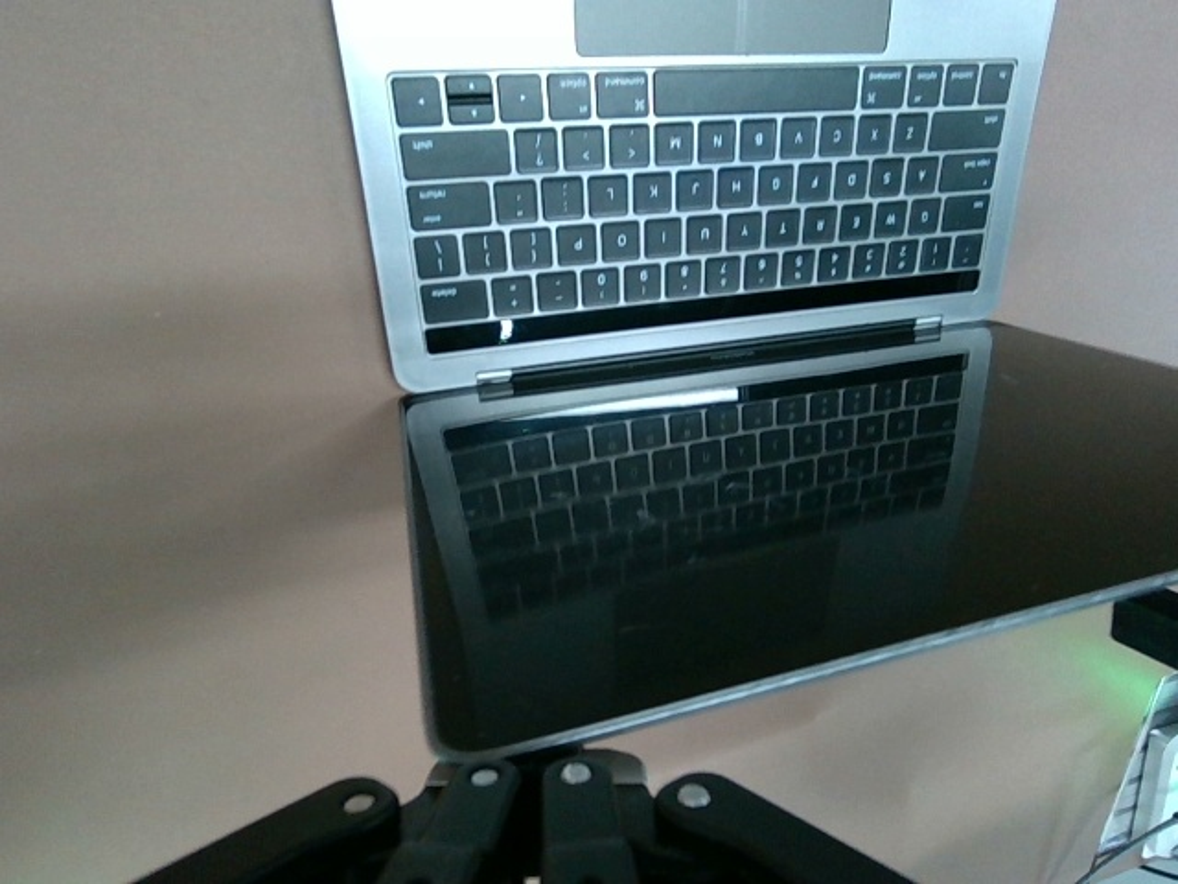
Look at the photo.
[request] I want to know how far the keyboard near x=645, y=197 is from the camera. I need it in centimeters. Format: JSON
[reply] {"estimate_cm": 29.4}
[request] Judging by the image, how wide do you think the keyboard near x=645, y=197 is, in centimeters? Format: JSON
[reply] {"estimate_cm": 10.2}
